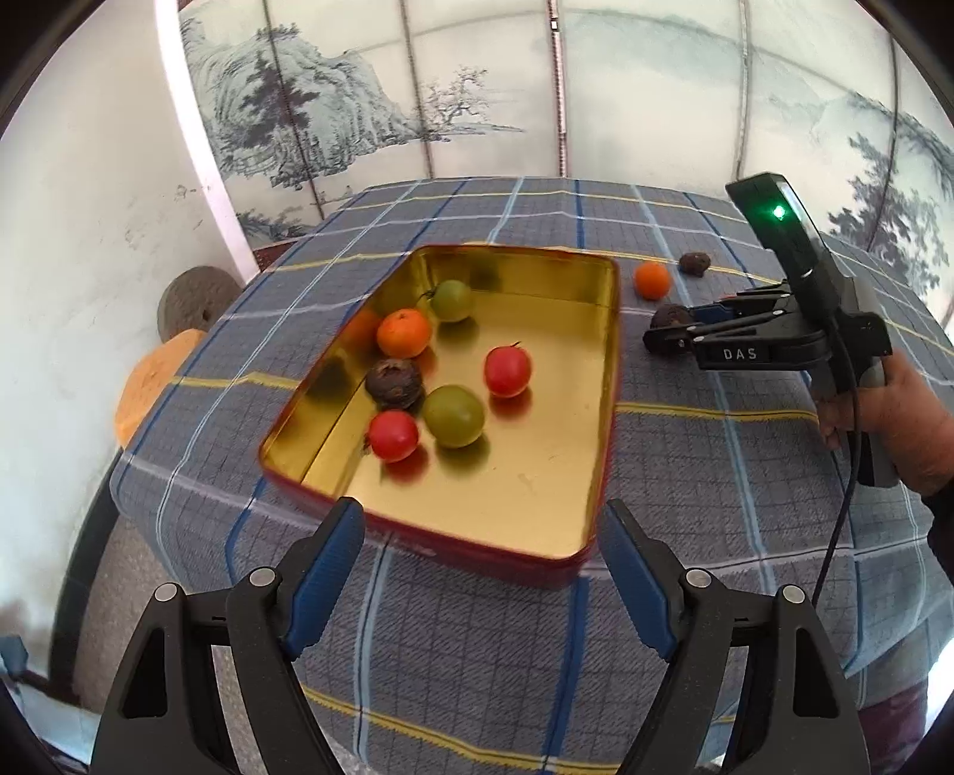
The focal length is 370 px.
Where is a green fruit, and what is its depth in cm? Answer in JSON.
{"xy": [452, 412], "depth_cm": 20.1}
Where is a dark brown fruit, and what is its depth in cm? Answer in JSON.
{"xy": [395, 383], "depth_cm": 23.3}
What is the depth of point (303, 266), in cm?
43.4
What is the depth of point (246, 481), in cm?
21.8
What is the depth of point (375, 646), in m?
0.151
